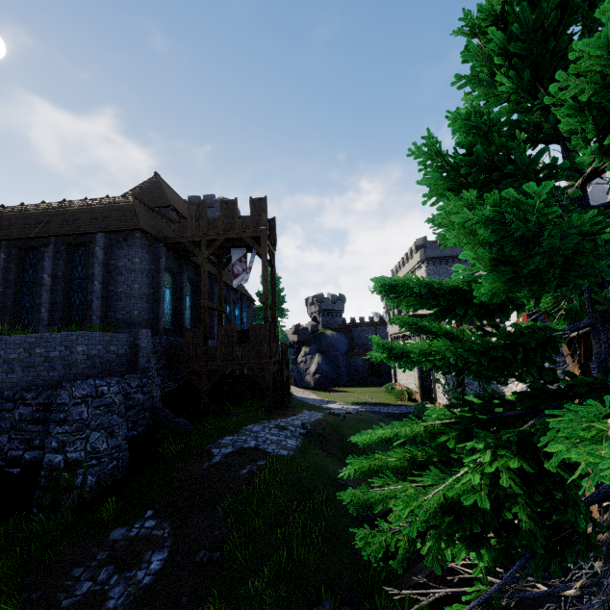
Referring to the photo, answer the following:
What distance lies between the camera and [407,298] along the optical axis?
383cm

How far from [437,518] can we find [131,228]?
19206 mm

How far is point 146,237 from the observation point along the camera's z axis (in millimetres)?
17980

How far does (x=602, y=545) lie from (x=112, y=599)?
9.40 meters

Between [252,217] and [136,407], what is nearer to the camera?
[136,407]

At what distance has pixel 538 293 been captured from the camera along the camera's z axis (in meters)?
3.21

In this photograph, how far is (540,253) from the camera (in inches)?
97.8

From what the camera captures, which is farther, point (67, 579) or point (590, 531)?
point (67, 579)

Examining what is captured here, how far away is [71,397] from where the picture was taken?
11372mm

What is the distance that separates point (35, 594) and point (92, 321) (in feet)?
40.2

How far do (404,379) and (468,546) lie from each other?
43.2 m

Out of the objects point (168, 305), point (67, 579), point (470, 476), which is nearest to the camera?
point (470, 476)

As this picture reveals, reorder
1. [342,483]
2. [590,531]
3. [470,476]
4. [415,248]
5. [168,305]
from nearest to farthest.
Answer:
[470,476] → [590,531] → [342,483] → [168,305] → [415,248]

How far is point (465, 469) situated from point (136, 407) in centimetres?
1472

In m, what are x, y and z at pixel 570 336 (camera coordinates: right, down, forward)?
(3.05, 0.36, 3.54)

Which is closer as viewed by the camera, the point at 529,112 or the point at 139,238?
the point at 529,112

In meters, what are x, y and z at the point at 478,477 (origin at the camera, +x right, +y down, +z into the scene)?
(1.35, 1.34, 2.39)

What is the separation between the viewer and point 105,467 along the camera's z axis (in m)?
10.9

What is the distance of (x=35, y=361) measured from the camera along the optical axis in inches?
480

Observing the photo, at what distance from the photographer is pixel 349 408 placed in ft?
112

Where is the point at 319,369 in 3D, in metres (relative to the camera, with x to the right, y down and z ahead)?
(2.62, 11.33, 53.56)

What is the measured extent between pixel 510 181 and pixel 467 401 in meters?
2.46

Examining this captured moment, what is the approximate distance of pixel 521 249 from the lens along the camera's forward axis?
2.36m
